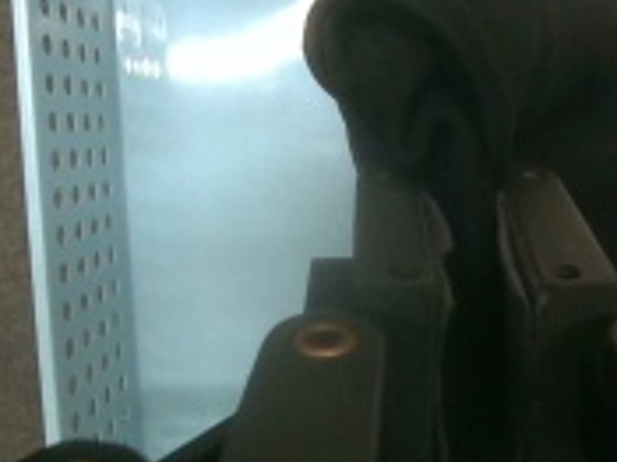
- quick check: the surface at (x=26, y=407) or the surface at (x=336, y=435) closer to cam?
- The surface at (x=336, y=435)
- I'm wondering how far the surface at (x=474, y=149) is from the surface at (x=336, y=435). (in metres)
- 0.052 m
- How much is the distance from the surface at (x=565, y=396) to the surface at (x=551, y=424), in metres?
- 0.003 m
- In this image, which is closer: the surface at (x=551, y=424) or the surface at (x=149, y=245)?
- The surface at (x=551, y=424)
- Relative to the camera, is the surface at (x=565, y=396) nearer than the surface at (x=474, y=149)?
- Yes
